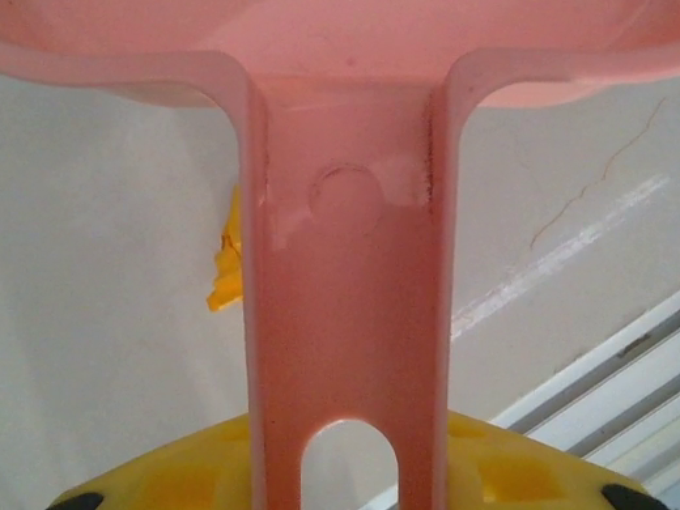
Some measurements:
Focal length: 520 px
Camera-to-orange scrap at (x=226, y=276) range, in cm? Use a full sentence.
The camera is separated from the orange scrap at (x=226, y=276) by 22.7 cm.
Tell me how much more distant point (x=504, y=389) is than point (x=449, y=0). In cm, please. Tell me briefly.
The range offset of point (x=504, y=389) beyond point (x=449, y=0) is 16.6 cm.
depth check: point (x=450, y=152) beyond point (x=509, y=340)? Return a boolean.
False
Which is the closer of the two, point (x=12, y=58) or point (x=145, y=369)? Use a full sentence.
Of point (x=12, y=58) and point (x=145, y=369), the one in front from the camera's view is point (x=12, y=58).
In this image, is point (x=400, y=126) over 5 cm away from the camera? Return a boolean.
True
